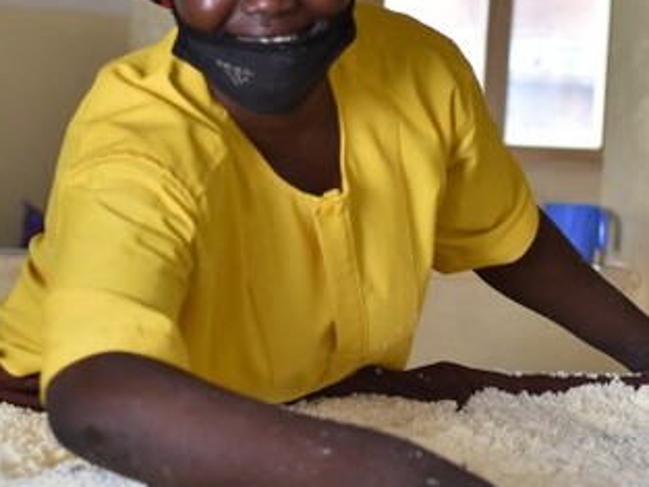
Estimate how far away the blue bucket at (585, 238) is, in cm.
455.1
